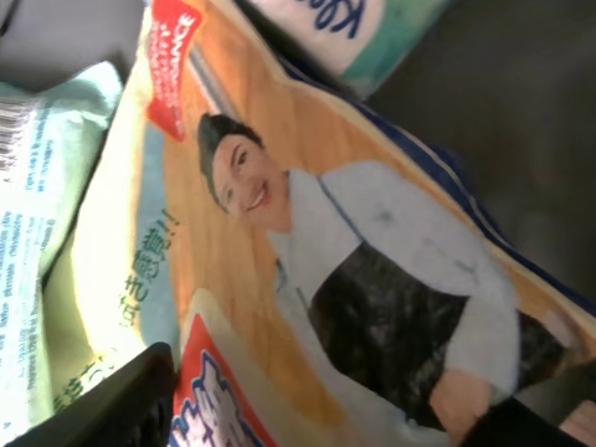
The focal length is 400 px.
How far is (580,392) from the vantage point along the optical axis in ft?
0.38

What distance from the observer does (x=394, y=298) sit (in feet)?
0.21

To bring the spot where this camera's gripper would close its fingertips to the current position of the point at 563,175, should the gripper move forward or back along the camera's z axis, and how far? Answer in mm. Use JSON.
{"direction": "forward", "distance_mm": 25}

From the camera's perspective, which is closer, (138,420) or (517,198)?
(138,420)

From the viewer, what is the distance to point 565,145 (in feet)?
0.39

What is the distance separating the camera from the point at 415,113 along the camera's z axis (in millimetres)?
119

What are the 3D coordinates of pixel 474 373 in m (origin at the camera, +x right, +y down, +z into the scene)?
(0.026, 0.022, 0.059)

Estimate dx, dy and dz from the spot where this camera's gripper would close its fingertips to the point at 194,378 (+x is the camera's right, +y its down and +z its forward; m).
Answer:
(-0.021, 0.000, -0.006)

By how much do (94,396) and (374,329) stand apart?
5.0cm

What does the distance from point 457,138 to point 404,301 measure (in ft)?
0.24

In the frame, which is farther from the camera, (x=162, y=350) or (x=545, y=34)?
(x=545, y=34)

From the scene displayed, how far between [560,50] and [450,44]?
31mm

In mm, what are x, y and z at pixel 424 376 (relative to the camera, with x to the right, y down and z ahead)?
(19, 24, 62)

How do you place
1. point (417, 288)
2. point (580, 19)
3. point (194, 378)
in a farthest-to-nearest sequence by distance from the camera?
point (580, 19) > point (194, 378) > point (417, 288)

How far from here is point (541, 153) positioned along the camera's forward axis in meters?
0.12

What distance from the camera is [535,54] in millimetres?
114

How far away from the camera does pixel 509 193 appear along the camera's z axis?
122mm

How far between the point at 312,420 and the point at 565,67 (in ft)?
0.38

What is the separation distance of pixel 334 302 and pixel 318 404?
1.8 centimetres

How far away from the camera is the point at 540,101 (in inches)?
4.59

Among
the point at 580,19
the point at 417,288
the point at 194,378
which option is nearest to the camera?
the point at 417,288

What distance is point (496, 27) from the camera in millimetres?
112

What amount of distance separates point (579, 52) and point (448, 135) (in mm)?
42

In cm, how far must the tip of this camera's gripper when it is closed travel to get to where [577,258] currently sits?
9.4

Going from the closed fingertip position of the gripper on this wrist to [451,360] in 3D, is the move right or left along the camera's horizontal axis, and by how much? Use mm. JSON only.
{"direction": "right", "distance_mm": 25}

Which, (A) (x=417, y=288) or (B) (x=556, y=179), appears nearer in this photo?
(A) (x=417, y=288)

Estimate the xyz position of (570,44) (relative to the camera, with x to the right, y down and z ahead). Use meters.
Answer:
(0.077, -0.050, 0.113)
